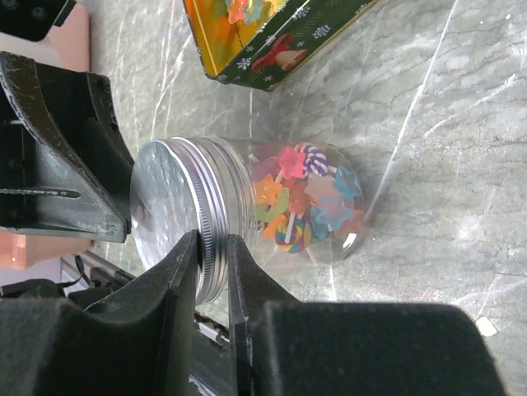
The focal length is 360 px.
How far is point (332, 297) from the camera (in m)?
0.243
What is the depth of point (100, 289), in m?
0.512
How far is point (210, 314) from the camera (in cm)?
35.7
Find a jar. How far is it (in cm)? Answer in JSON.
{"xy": [268, 191], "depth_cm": 17.8}
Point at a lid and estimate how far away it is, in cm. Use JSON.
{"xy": [178, 205], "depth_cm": 15.8}
